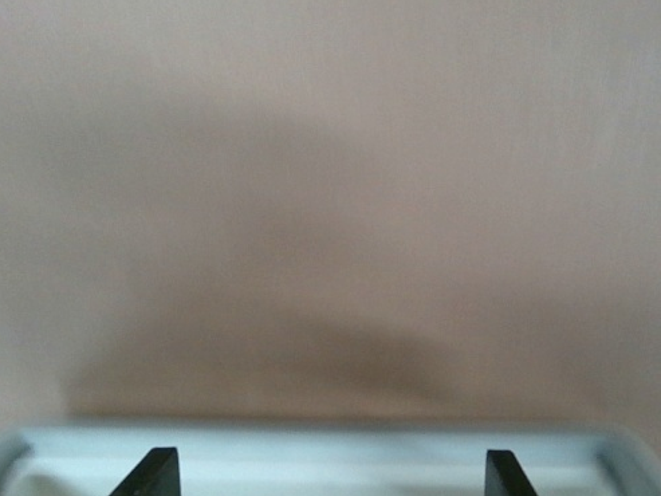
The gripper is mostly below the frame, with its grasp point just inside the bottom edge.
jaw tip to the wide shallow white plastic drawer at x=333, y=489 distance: 6 cm
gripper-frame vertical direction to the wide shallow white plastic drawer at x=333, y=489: down
